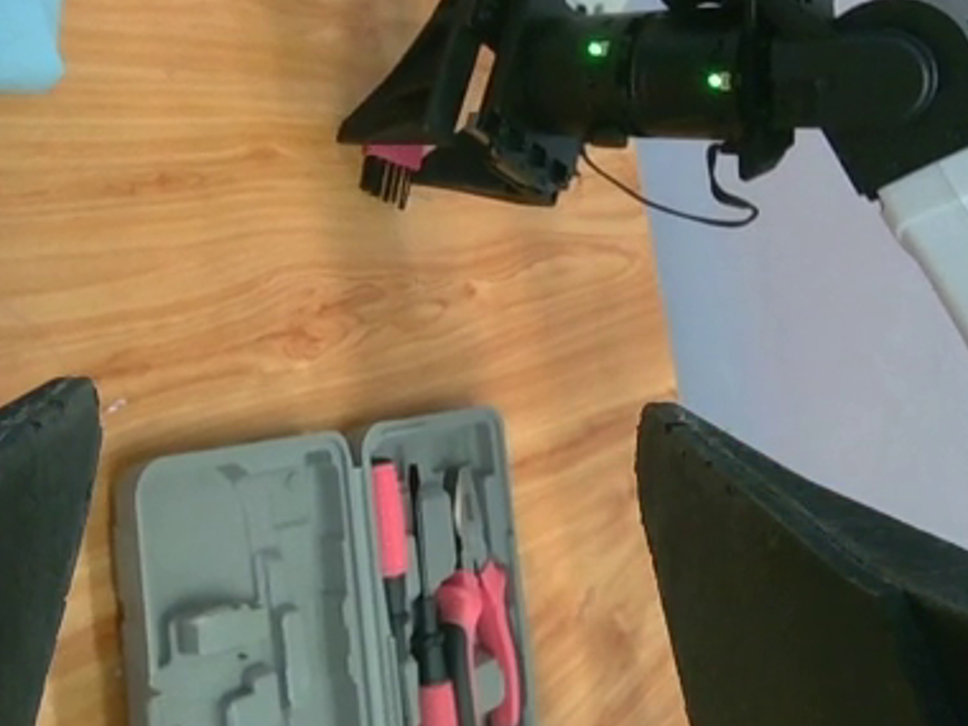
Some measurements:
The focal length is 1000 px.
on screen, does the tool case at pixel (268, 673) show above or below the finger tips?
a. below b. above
a

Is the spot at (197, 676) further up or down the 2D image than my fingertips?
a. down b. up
a

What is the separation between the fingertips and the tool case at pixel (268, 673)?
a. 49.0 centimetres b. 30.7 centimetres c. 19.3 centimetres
b

